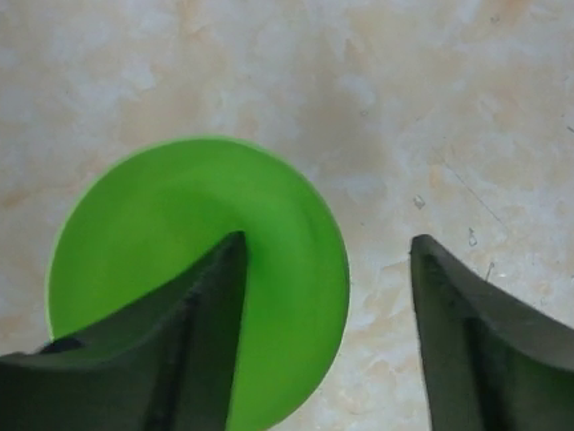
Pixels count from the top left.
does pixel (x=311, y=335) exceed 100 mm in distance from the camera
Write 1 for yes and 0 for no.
1
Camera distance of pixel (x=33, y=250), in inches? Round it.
12 in
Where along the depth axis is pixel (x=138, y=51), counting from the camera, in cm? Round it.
31 cm
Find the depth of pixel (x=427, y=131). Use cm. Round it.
30 cm
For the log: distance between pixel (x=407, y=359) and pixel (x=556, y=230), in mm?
118 mm
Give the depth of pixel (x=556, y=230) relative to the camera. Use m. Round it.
0.30 m
